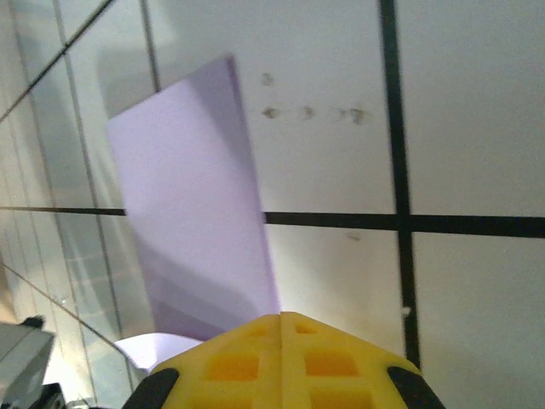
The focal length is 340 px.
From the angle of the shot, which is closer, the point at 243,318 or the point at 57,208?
the point at 243,318

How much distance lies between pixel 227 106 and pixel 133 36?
6.9cm

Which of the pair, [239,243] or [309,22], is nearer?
[309,22]

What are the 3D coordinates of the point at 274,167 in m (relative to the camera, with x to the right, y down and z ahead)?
(0.001, -0.012, 0.103)

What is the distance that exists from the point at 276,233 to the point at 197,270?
0.173 ft

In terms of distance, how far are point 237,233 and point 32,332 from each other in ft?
0.372

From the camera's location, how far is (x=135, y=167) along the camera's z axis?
0.546 ft

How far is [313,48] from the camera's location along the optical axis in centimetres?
8.6

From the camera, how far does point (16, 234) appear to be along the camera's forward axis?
17.19 inches

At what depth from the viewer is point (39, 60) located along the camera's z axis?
0.240 metres

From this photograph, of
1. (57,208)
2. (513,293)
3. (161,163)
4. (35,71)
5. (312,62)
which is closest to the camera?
(513,293)

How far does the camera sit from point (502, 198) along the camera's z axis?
0.064 meters

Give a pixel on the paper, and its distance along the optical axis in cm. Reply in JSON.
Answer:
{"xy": [192, 213], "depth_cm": 13.9}

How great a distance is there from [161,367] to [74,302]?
0.930 ft

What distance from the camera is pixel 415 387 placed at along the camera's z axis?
0.185ft

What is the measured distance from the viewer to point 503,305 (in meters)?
0.067

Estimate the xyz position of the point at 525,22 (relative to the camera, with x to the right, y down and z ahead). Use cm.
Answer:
(4.3, -3.2, 5.7)

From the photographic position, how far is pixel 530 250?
62mm
